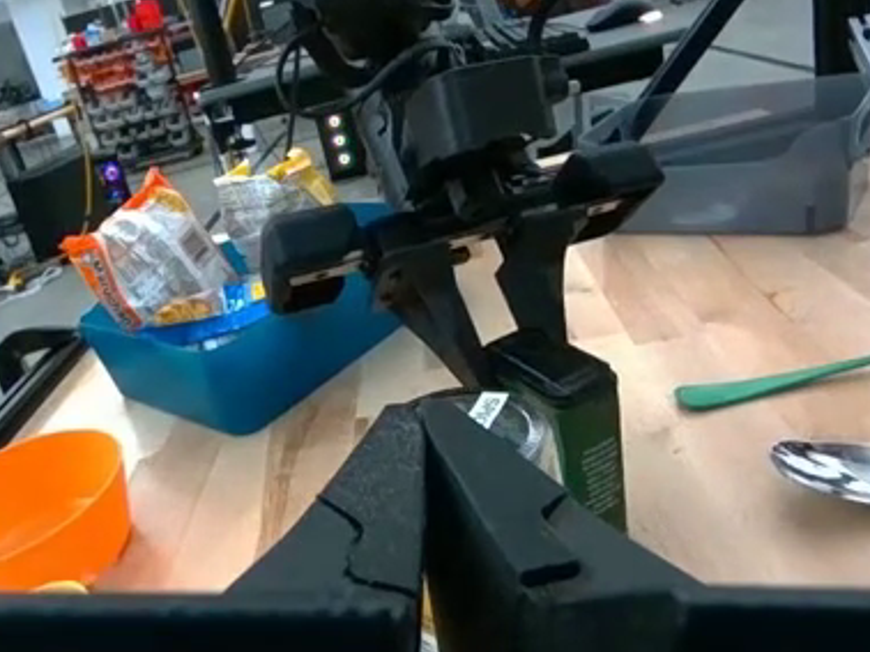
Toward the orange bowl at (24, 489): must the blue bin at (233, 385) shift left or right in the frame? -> left
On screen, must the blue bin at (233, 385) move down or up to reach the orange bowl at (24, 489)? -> down
